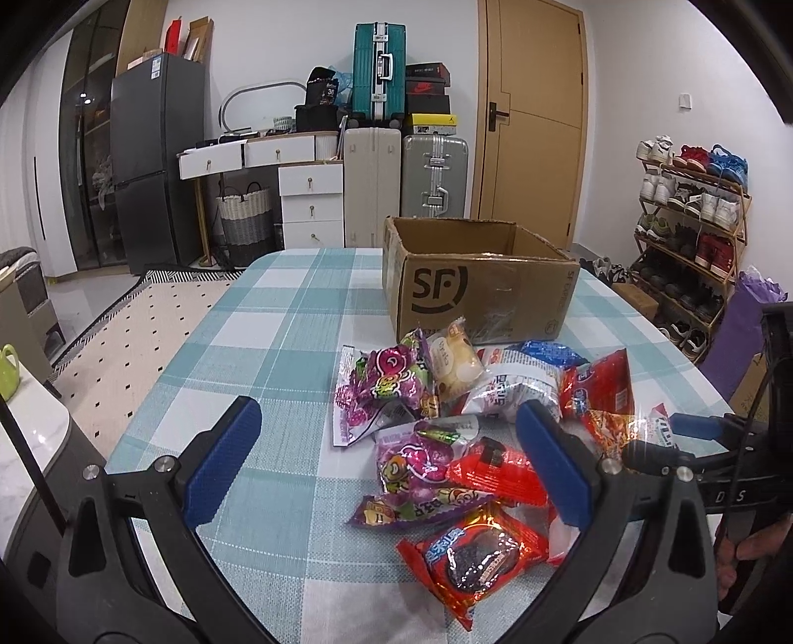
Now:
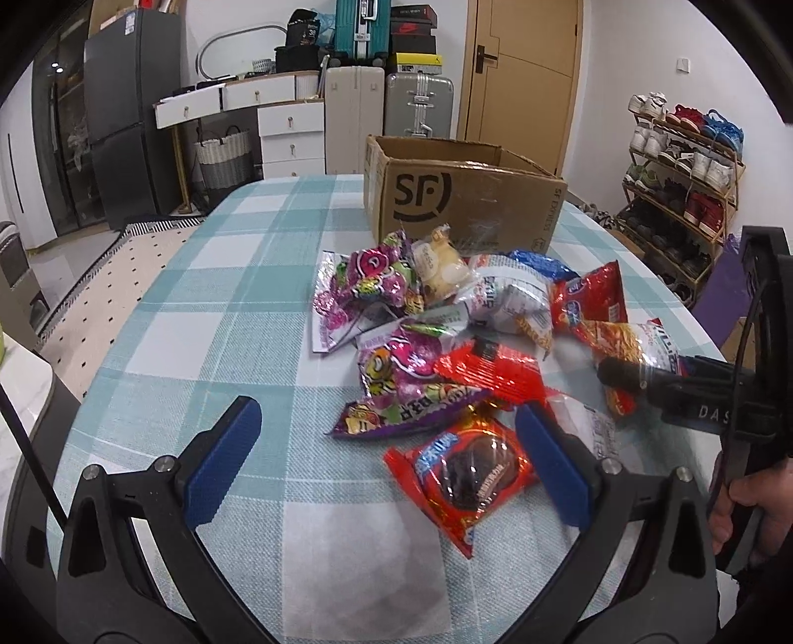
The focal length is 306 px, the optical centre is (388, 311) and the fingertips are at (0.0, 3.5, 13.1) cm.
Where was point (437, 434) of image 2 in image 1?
[446, 529]
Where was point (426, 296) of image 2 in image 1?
[441, 395]
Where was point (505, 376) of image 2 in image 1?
[510, 479]
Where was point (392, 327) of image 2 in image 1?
[408, 428]
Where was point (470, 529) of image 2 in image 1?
[471, 608]
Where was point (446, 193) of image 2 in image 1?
[463, 286]
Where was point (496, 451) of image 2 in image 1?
[499, 542]
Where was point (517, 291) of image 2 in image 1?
[527, 389]
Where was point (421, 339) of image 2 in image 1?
[435, 445]
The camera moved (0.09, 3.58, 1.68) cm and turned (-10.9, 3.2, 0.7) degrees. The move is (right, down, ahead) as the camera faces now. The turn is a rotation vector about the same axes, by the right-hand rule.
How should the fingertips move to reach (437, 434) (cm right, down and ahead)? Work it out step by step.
Same point in image 1: (446, 529)
Lens distortion: too large to triangulate
Estimated depth ≈ 19.8 cm
Right of the camera ≈ 3.4 cm
Down from the camera ≈ 8.6 cm
From the fingertips = (right, down, depth) - fingertips = (3.4, 8.6, 19.8) - (0.0, 3.5, 13.1) = (3.4, 5.1, 6.7) cm
If I closed now, would that point be between the fingertips? no
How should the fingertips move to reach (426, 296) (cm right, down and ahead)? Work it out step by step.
Same point in image 1: (441, 395)
Lens distortion: too large to triangulate
Estimated depth ≈ 27.1 cm
Right of the camera = (x - centre x) × depth / focal length = (426 - 388) × 27.1 / 306 = 3.4 cm
Down from the camera = (y - centre y) × depth / focal length = (296 - 311) × 27.1 / 306 = -1.3 cm
From the fingertips = (right, down, depth) - fingertips = (3.4, -1.3, 27.1) - (0.0, 3.5, 13.1) = (3.4, -4.8, 14.0) cm
If I closed now, would that point be between the fingertips? no
